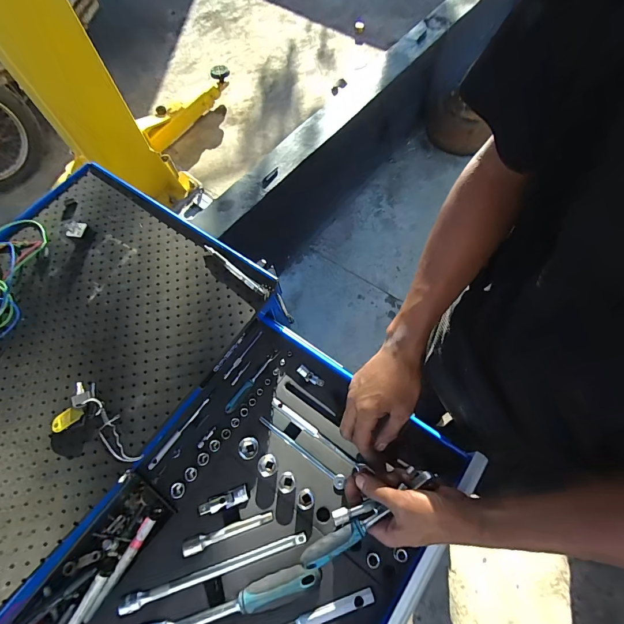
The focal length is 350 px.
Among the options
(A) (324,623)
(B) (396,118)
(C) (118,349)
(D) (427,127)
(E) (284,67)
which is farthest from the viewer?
(E) (284,67)

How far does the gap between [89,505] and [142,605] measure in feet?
0.502

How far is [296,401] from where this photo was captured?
56.0 centimetres

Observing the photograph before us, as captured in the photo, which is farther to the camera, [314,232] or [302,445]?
[314,232]

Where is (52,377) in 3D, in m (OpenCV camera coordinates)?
(-0.377, 0.095, 0.508)

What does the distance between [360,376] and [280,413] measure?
0.462 feet

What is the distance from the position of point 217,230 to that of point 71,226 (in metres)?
0.734

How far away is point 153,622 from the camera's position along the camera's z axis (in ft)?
1.461

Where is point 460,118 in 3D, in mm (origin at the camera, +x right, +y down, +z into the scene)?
(774, -1008, 1821)

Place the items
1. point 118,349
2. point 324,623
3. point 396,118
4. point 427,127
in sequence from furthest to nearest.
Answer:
1. point 427,127
2. point 396,118
3. point 118,349
4. point 324,623

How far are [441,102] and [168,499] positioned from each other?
2.001 metres

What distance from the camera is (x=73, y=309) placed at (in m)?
0.553

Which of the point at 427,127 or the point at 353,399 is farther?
the point at 427,127

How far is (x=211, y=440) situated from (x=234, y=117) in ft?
7.303

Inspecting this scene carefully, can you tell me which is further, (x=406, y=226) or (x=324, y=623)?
(x=406, y=226)

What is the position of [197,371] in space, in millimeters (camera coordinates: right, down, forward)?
(-164, 85, 500)

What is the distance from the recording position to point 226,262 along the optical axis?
21.66 inches

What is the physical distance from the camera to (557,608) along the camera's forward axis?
1.161 metres

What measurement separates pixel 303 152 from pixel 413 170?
2.387 feet

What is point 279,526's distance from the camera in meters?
0.482

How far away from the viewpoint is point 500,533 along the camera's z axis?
0.372 metres

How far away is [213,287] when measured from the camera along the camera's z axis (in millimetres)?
553

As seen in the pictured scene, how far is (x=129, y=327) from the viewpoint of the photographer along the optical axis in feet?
1.754
